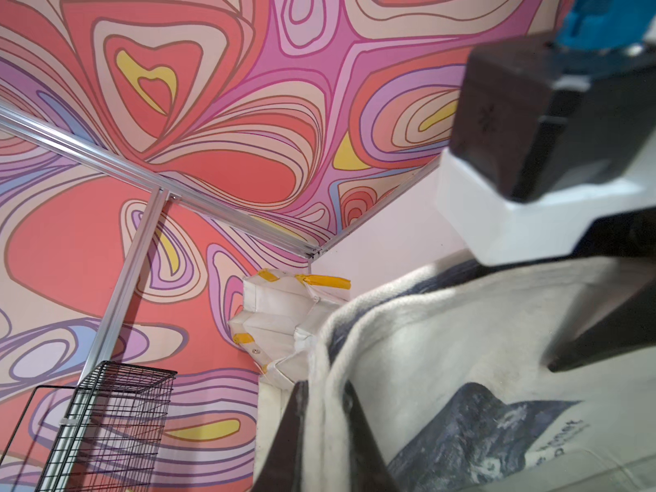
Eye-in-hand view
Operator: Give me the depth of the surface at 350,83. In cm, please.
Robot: It's 51.7 cm away.
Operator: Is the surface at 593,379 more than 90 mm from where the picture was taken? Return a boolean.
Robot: true
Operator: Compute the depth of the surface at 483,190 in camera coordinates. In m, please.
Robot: Estimated at 0.072 m.
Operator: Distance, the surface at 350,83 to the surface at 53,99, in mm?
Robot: It comes to 564 mm.
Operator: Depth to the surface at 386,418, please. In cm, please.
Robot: Estimated at 13.0 cm.
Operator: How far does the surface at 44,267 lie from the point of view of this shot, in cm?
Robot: About 47.0 cm.
